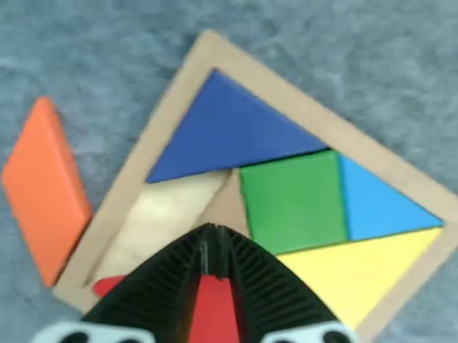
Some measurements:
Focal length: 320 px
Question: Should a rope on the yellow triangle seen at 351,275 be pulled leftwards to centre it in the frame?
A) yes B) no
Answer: A

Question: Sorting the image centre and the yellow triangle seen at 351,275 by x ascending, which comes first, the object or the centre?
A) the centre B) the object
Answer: A

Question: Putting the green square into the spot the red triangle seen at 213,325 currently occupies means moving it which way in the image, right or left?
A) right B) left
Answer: B

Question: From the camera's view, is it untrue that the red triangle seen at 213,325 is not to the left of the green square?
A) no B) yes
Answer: B

